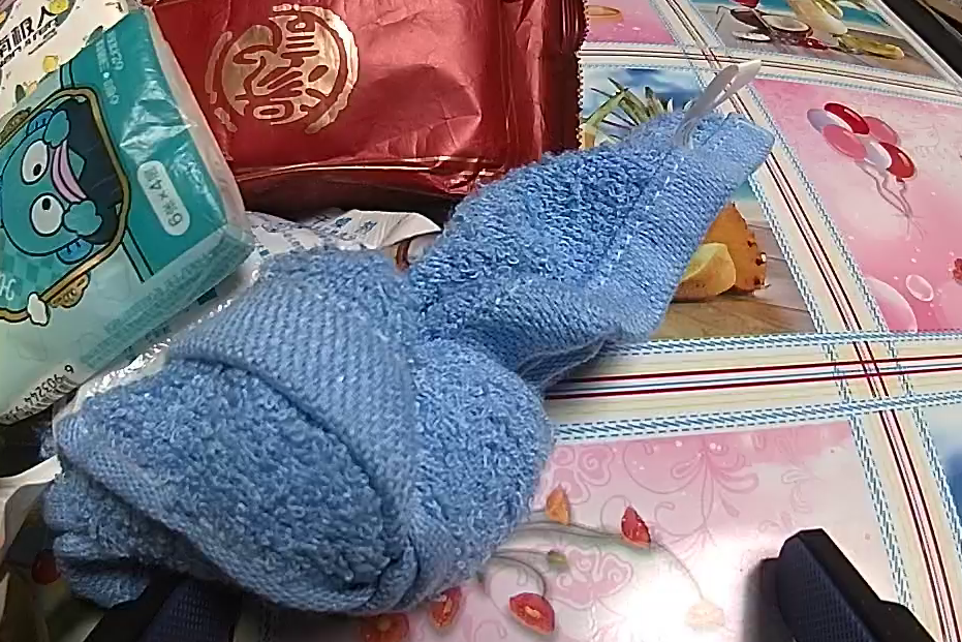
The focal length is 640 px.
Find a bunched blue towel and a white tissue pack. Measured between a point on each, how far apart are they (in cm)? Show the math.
Bunched blue towel: at (352, 417), depth: about 7.4 cm
White tissue pack: at (42, 34), depth: about 10.5 cm
Difference across the image: about 12.2 cm
Depth difference = 10.5 - 7.4 = 3.1 cm
Total distance = sqrt(difference across the image^2 + depth difference^2) = sqrt(12.2^2 + 3.1^2) = 12.6 cm
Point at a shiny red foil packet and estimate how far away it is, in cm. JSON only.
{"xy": [373, 65], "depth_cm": 14.0}
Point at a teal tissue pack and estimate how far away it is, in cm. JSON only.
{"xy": [94, 200], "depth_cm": 8.9}
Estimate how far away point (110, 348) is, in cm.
9.4
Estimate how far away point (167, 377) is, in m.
0.079
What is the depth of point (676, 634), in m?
0.104
